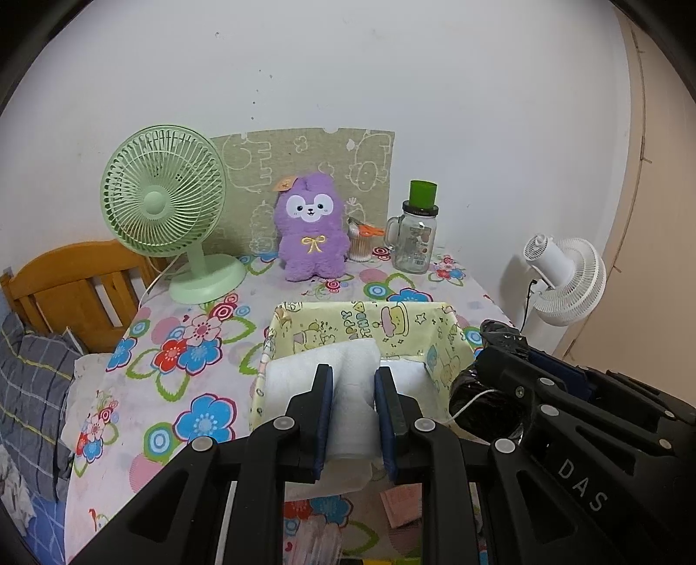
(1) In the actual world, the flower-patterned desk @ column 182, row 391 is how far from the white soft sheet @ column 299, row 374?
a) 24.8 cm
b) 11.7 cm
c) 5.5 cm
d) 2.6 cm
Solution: a) 24.8 cm
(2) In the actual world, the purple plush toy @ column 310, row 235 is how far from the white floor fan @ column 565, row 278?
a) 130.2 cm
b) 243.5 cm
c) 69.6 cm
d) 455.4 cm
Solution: c) 69.6 cm
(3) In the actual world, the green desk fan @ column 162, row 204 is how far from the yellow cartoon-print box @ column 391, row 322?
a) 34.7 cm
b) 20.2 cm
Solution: a) 34.7 cm
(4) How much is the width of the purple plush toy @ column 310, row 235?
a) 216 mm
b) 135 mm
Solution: b) 135 mm
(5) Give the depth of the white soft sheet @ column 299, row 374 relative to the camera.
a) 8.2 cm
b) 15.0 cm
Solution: b) 15.0 cm
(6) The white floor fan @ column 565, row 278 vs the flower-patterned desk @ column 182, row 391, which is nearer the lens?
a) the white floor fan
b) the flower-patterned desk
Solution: b) the flower-patterned desk
